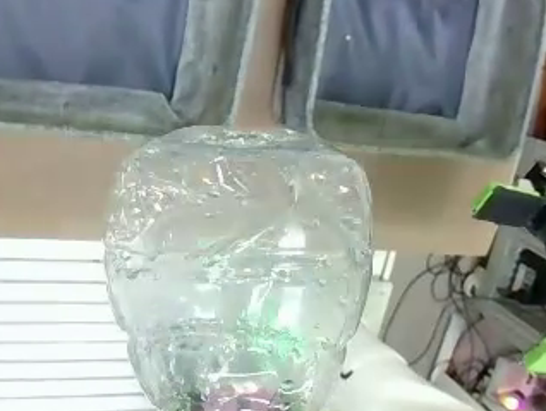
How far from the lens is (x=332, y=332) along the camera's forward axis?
0.12 metres

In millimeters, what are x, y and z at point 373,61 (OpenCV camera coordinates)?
(107, -151, 638)

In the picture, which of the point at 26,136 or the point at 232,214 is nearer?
the point at 232,214

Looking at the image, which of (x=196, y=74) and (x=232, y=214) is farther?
(x=196, y=74)

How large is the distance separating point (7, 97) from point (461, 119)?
488 mm

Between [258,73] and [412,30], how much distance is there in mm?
185

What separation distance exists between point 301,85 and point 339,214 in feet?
1.47

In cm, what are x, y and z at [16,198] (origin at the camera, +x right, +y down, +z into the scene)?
(-25.0, -1.1, 57.6)

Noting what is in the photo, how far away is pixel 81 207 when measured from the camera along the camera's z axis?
615 millimetres

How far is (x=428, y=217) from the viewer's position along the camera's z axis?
729 millimetres

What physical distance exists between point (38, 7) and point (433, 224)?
498mm

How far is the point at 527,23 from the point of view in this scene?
2.063ft

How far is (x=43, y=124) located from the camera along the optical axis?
0.52m

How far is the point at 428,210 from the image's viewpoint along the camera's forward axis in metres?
0.72

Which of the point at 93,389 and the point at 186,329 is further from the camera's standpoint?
the point at 93,389

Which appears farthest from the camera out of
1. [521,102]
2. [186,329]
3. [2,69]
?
[521,102]

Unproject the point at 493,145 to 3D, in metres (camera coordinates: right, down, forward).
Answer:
(0.250, -0.072, 0.678)

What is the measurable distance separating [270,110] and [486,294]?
5.058 ft

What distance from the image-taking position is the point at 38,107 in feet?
1.79

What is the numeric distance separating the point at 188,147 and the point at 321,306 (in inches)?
1.72

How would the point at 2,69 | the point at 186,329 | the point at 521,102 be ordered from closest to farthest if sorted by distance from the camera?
1. the point at 186,329
2. the point at 2,69
3. the point at 521,102

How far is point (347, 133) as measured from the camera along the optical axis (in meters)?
0.63

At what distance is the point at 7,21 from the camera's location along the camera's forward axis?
0.52 metres
